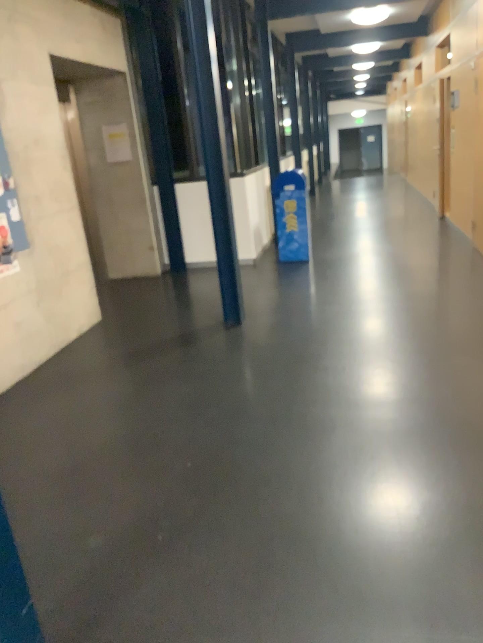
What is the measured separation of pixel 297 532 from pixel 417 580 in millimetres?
462

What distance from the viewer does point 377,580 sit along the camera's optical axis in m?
1.81

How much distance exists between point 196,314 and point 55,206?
1.49m

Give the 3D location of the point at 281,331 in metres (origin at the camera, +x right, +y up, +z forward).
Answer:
(0.32, -0.13, 4.24)

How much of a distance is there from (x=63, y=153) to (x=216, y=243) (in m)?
1.59

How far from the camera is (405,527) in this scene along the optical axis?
6.66 ft

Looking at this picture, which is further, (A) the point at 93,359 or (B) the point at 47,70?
(B) the point at 47,70

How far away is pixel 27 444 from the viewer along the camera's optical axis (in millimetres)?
2953

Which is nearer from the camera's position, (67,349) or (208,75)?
(208,75)

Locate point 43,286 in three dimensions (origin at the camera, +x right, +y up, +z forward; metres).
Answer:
(-1.52, 0.22, 4.18)

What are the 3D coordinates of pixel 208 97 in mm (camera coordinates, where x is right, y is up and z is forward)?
(-238, 1637, 4098)

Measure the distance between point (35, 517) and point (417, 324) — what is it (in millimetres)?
2903

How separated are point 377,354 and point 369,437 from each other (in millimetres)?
1058

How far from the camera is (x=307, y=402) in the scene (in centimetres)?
310

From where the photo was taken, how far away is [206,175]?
4.28 metres

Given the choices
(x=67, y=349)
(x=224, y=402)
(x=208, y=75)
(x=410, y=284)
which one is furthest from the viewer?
(x=410, y=284)

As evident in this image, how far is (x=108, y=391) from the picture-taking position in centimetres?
352

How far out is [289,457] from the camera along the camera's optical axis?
258 cm

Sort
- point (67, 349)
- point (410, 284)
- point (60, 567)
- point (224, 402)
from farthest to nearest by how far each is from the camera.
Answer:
1. point (410, 284)
2. point (67, 349)
3. point (224, 402)
4. point (60, 567)

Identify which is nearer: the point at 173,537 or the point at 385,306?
the point at 173,537

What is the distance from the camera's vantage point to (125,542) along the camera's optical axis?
212 cm

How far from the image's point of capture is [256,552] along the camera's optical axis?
1.99 metres

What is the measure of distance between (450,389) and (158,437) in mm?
1629
